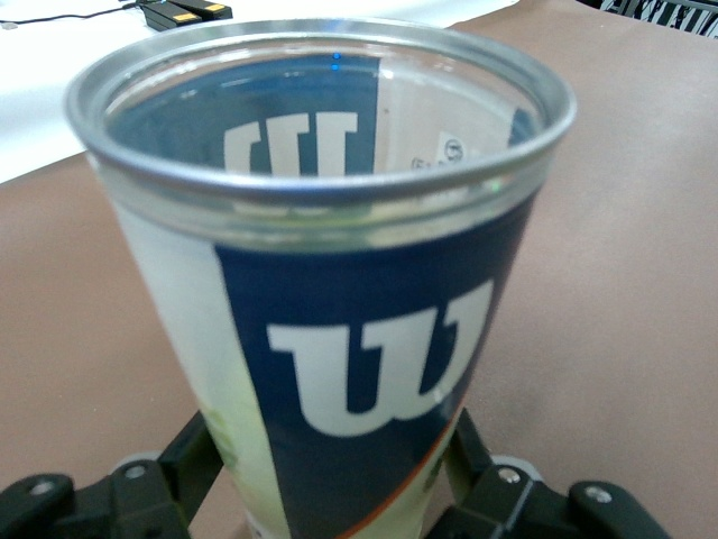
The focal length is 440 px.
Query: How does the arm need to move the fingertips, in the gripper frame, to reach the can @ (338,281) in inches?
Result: Right by 0.2 in / up by 2.7 in / back by 3.3 in.
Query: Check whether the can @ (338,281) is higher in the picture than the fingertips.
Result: Yes.
